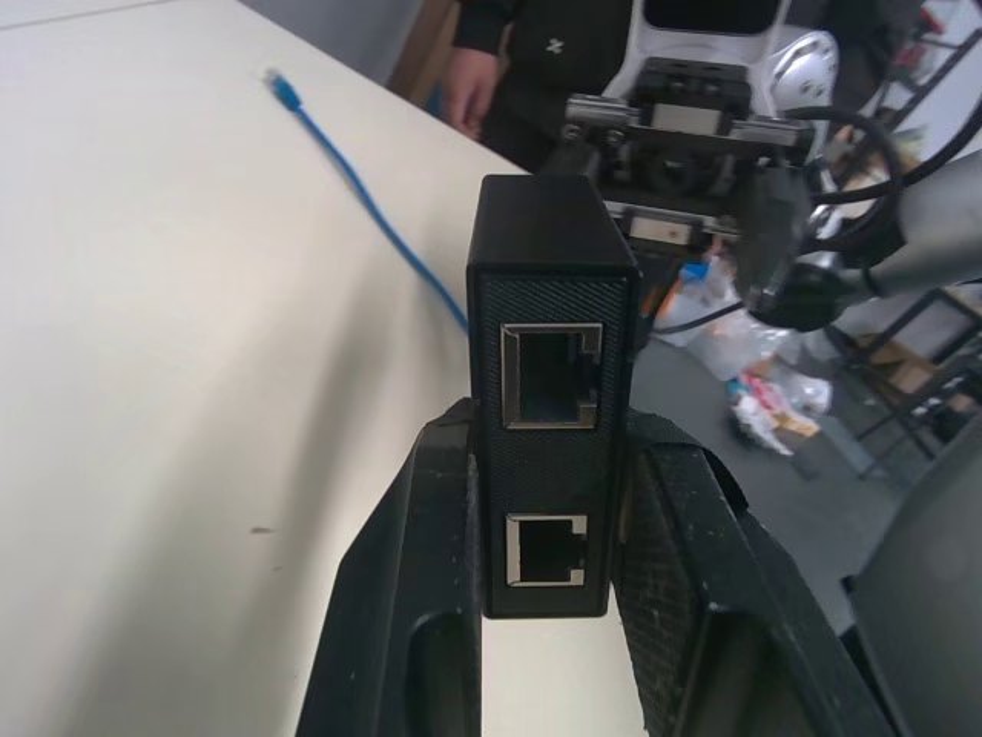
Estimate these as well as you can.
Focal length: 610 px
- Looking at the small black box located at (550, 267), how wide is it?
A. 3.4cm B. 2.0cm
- B. 2.0cm
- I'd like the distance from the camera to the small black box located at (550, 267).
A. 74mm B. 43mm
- A. 74mm
